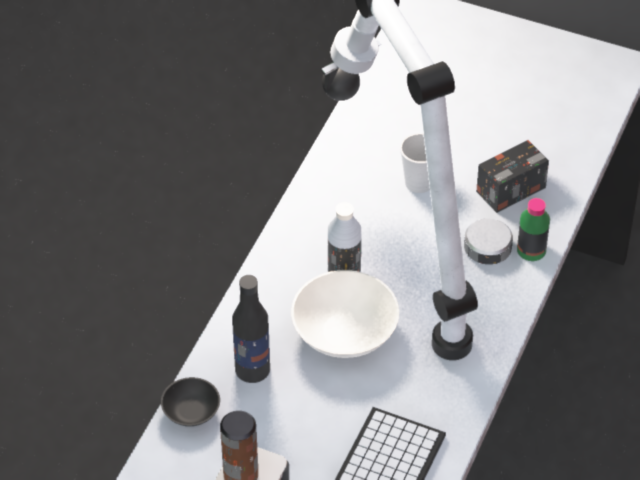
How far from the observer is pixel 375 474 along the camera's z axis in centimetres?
322.1

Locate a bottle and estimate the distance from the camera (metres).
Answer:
[533,231], 3.474 metres

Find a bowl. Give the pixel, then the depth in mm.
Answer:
(345, 313), 3454 mm

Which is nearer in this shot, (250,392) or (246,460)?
(246,460)

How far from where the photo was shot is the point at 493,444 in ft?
13.24

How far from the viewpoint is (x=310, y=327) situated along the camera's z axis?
11.229 feet

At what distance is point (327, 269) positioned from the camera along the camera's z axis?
11.491ft

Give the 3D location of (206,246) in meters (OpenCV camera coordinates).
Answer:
(-0.248, 0.014, 4.382)

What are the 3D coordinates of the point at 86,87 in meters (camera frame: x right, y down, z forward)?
(-0.548, -0.358, 4.703)

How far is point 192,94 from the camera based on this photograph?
4.69 meters

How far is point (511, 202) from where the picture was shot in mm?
3612

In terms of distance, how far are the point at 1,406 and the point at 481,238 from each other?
1.15 meters

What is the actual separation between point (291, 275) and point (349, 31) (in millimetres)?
454

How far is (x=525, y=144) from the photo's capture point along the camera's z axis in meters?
3.62

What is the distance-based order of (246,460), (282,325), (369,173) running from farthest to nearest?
(369,173) > (282,325) > (246,460)

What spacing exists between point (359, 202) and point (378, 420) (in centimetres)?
49.5

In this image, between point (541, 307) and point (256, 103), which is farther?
point (256, 103)

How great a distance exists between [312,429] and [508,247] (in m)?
0.50

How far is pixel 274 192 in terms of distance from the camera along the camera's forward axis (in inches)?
176.56
